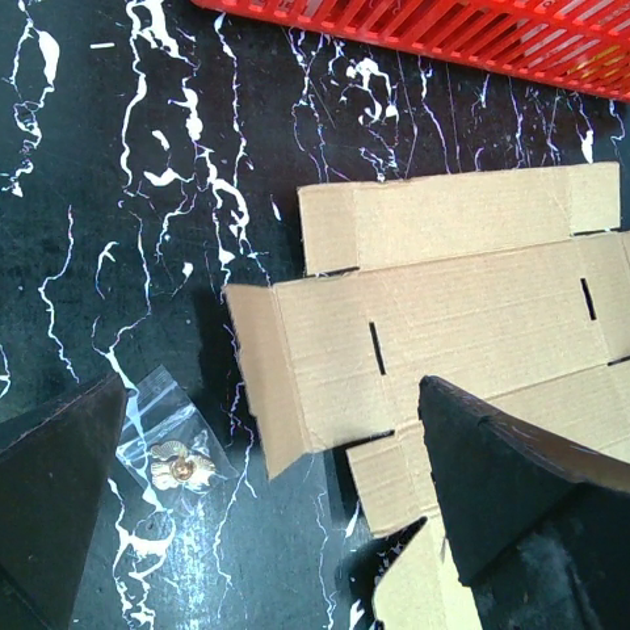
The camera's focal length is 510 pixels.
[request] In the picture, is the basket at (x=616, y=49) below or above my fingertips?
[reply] Above
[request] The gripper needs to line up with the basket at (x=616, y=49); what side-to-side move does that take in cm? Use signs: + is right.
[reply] +21.2
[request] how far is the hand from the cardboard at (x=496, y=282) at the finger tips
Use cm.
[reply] 22.6
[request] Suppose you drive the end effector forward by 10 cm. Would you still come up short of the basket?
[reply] Yes
